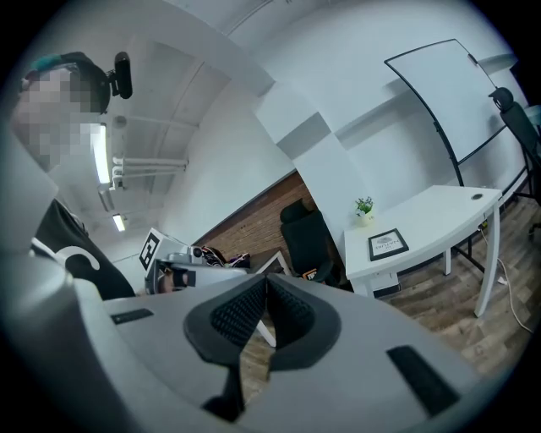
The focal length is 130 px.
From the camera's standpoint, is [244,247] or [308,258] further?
[244,247]

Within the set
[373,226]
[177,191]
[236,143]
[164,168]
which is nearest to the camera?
[373,226]

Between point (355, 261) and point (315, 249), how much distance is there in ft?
2.029

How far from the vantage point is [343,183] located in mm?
894

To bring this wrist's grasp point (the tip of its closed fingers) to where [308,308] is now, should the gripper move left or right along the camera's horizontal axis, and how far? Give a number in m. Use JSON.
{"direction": "right", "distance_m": 0.028}

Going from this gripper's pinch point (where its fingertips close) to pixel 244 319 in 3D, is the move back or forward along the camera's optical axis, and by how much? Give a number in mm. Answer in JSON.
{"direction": "back", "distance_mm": 34}

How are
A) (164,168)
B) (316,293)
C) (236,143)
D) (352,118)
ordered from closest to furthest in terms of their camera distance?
1. (316,293)
2. (352,118)
3. (236,143)
4. (164,168)

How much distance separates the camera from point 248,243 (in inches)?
72.09

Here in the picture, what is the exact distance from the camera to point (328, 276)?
0.779 metres

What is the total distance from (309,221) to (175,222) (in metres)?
3.426

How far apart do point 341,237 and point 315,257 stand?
0.958 feet

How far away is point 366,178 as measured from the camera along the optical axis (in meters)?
0.924

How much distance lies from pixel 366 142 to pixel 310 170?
568 millimetres

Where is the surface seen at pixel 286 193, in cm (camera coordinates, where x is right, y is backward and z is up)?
(17.5, -138.5, 22.8)

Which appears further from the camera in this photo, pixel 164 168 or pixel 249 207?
pixel 164 168

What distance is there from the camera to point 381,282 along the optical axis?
0.395 metres

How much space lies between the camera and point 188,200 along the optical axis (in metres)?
2.306

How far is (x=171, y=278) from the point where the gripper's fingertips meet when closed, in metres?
0.145

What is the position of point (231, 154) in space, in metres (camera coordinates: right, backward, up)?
(-0.496, -1.507, 0.761)

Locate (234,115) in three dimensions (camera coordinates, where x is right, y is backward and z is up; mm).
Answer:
(-454, -1367, 1259)

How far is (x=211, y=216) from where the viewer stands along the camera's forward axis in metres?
1.962

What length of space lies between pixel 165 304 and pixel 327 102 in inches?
53.51

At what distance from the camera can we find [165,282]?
0.142m

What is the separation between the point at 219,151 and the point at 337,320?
1.955m

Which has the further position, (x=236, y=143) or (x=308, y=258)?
(x=236, y=143)

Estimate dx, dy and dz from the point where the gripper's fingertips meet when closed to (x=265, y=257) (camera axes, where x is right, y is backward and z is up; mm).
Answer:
(-52, -1309, -444)

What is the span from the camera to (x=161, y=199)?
310.2cm
